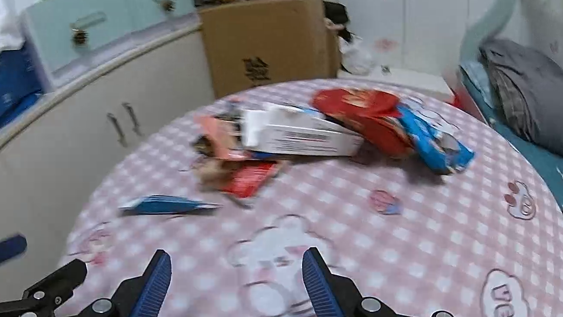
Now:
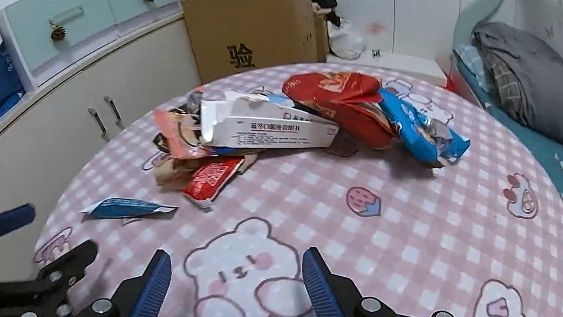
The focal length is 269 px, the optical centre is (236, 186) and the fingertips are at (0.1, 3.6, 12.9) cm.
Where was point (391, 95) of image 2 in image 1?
[407, 111]
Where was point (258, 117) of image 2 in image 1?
[294, 126]
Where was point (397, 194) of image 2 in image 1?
[413, 197]
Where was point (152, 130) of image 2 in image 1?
[184, 135]
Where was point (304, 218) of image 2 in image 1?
[336, 215]
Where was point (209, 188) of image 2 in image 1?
[249, 188]
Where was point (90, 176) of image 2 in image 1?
[123, 176]
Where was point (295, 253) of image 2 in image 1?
[331, 244]
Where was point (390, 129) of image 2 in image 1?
[408, 141]
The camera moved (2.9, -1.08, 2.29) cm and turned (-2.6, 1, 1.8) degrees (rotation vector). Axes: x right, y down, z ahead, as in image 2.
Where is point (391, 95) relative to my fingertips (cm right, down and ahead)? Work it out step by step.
Match in image 1: (407, 111)
Lens distortion: too large to triangulate
Estimated depth ≈ 20.2 cm
Right of the camera ≈ 13.9 cm
Down from the camera ≈ -8.2 cm
From the fingertips = (right, down, depth) − fingertips = (13.9, -8.2, 20.2) − (0.1, 3.6, 12.9) = (13.8, -11.8, 7.3) cm
Between the fingers? no
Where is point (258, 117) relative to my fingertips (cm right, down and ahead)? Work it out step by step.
Match in image 1: (294, 126)
Lens distortion: small
Without the rotation = (294, 126) rotated by (2.6, -1, -1.8) degrees = (288, 112)
Disparity in x = 288 − 258 = 30 px
Pixels from centre = 288 − 236 = 52 px
Depth = (focal length × move right − pixels from centre × move ahead) ÷ disparity = (269 × 2.9 − 52 × 2.29) ÷ 30 = (780.1 − 119.08) ÷ 30 = 661.02 ÷ 30 = 22.0 cm
Right of the camera ≈ 1.8 cm
Down from the camera ≈ -5.8 cm
From the fingertips = (right, down, depth) − fingertips = (1.8, -5.8, 22.0) − (0.1, 3.6, 12.9) = (1.7, -9.4, 9.1) cm
Between the fingers? no
